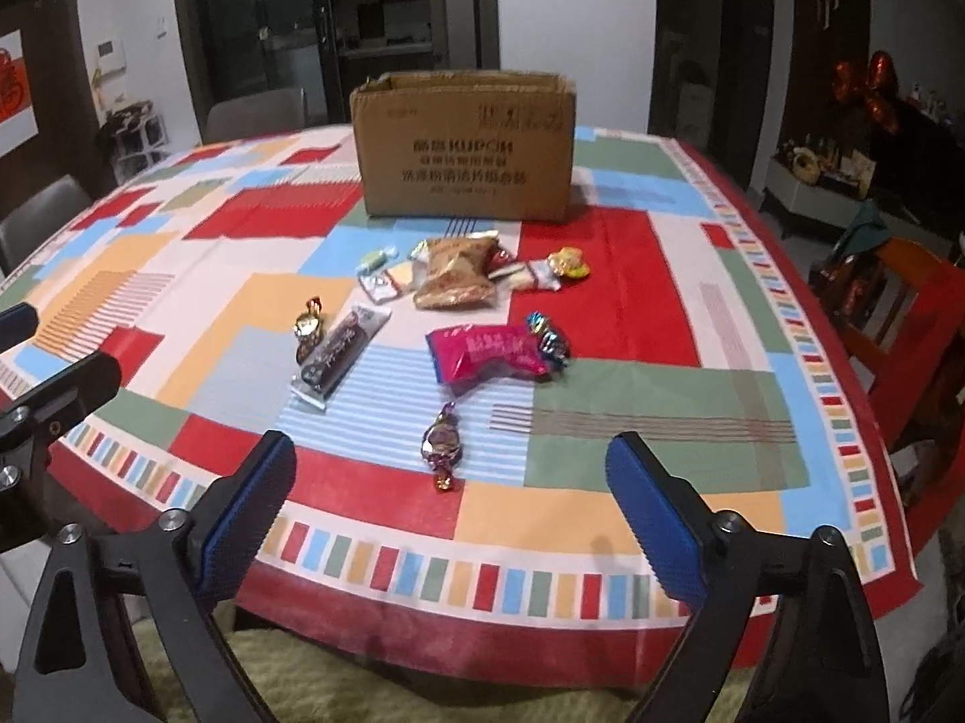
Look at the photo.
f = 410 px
Does the open cardboard box at pixel x=467, y=149 need a bigger clear spot on the shelf than the purple foil candy at pixel x=443, y=444 before the robot sets it down? Format: JSON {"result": "yes"}
Would the purple foil candy at pixel x=443, y=444 slide through a gap that the open cardboard box at pixel x=467, y=149 only barely fits through? Format: JSON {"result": "yes"}
